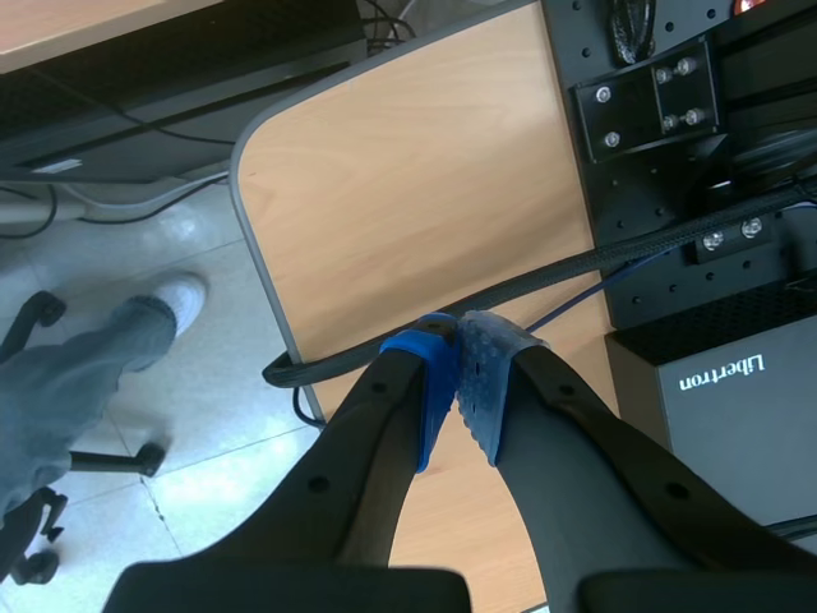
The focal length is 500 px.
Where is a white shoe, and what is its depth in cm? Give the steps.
Position in the image: (183, 290)
Opposite edges: (171, 277), (196, 319)
Size in the image = √((196 - 171)² + (319 - 277)²) = 49 px
Real size ≈ 9.9 cm
Depth = focal length × real size / size in the image = 500 × 9.9 / 49 = 101.0 cm
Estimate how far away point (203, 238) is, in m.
1.048
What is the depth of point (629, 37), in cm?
32.6
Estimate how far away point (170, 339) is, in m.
1.004
